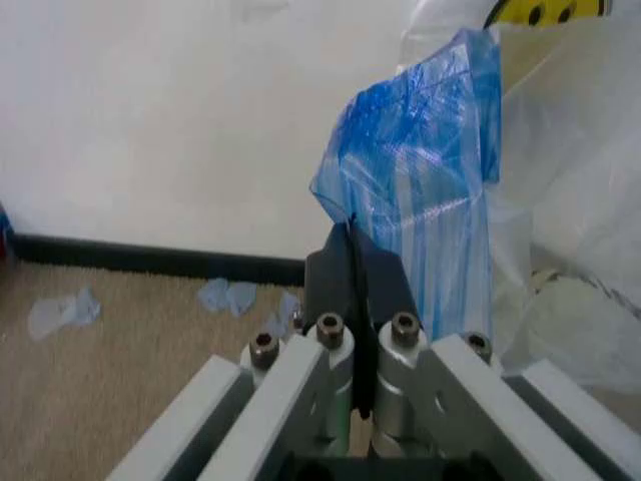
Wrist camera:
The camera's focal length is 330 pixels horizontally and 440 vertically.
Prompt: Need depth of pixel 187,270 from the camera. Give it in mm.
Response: 611 mm

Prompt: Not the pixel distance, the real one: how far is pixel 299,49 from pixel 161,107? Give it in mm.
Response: 207 mm

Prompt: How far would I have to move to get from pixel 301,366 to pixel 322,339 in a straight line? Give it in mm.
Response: 14 mm

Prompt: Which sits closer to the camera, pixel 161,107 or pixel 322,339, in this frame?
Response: Pixel 322,339

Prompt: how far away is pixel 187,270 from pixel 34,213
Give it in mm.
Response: 261 mm

